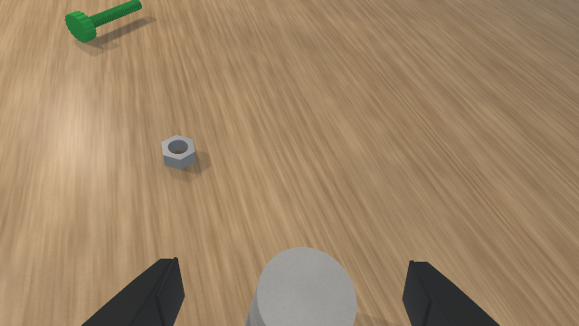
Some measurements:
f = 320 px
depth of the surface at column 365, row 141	21.9 centimeters
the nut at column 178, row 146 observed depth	18.1 centimeters
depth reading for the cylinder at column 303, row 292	10.1 centimeters
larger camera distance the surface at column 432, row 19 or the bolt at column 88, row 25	the surface at column 432, row 19
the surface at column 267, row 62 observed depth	25.9 centimeters
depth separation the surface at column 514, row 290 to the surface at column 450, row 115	9.3 centimeters
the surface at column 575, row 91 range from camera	33.2 centimeters
